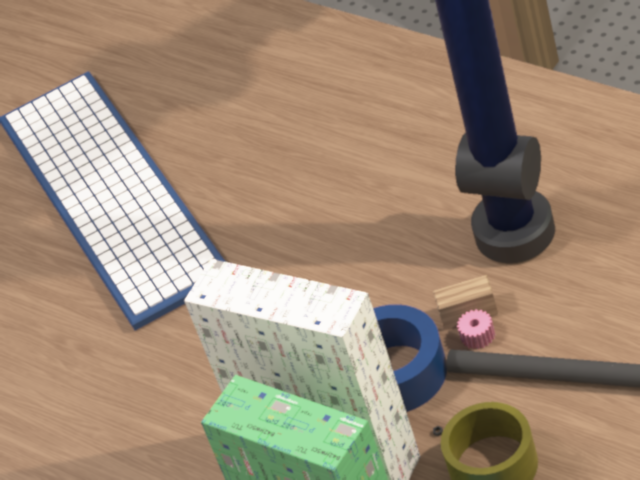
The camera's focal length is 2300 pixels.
**Question:** Is the block located at <464, 300> less than 1.1 m out from the lens? Answer yes or no.
**Answer:** no

**Question:** For this image, determine the depth of the keyboard located at <112, 198>. Answer in a sentence.
**Answer:** From the look of it, the keyboard located at <112, 198> is 2.75 m from the camera.

**Question:** the depth at the box located at <304, 348>? Answer in a sentence.
**Answer:** The camera is separated from the box located at <304, 348> by 2.23 m.

**Question:** The spot at <583, 232> — depth? Answer in a sentence.
**Answer:** The camera is separated from the spot at <583, 232> by 2.56 m.

**Question:** Is the spot at <518, 259> in excess of 2 m from the lens? Answer yes or no.
**Answer:** yes

**Question:** dist the block located at <464, 300> to the box located at <304, 348>? Answer in a sentence.
**Answer:** The segment joining the block located at <464, 300> and the box located at <304, 348> has a length of 0.31 m.

**Question:** I want to know how far the spot at <222, 251> is from the keyboard located at <112, 198>. Answer in a sentence.
**Answer:** The direct distance between the spot at <222, 251> and the keyboard located at <112, 198> works out to 0.17 m.

**Question:** Given 1.7 m, is the spot at <172, 215> nearer the camera than that? Answer yes or no.
**Answer:** no

